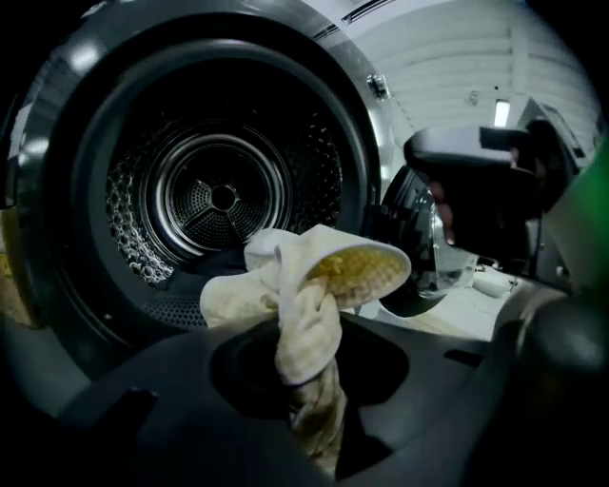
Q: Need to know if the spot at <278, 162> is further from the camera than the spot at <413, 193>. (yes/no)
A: yes
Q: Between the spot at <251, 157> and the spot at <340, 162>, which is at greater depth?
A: Between the spot at <251, 157> and the spot at <340, 162>, the greater distance from the camera belongs to the spot at <251, 157>.
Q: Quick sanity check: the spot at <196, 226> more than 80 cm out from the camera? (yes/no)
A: no
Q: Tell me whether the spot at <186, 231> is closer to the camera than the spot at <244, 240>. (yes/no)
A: yes
